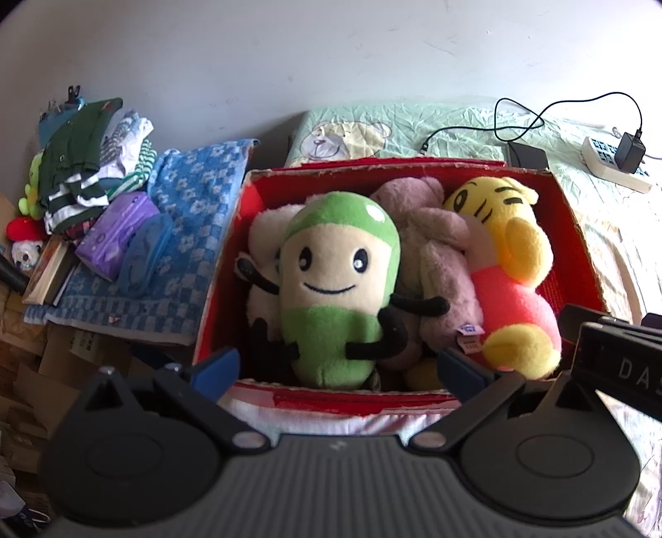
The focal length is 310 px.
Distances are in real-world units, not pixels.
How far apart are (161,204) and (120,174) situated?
10.7 cm

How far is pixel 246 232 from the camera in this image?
10.28 inches

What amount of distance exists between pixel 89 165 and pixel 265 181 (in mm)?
398

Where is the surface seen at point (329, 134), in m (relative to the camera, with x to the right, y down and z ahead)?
(-0.021, -0.248, 0.500)

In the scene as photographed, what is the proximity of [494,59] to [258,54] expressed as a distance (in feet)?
1.46

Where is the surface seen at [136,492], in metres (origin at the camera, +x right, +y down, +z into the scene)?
(-0.038, 0.040, 0.036)

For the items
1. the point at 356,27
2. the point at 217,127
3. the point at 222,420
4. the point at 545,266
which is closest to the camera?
the point at 222,420

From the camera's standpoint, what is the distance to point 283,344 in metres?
0.19

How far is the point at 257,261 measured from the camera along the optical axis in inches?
9.57

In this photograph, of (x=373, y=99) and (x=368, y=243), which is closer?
(x=368, y=243)

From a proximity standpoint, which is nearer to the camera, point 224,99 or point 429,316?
point 429,316

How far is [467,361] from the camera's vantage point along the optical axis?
112 millimetres

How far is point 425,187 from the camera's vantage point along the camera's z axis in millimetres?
239

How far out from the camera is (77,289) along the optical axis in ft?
1.39

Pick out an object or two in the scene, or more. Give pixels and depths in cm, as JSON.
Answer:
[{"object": "green-and-cream bean plush", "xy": [337, 286], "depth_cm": 17.3}, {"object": "red cardboard box", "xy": [230, 253], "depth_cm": 23.4}, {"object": "purple pack", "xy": [116, 236], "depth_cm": 39.8}, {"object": "blue towel", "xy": [190, 224], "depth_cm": 45.0}, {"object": "mauve bear", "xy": [435, 253], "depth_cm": 19.6}, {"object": "white plush", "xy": [265, 232], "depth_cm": 23.8}]

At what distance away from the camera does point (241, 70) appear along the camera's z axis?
49.0 centimetres

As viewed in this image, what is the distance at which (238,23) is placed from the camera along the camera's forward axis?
0.40 metres
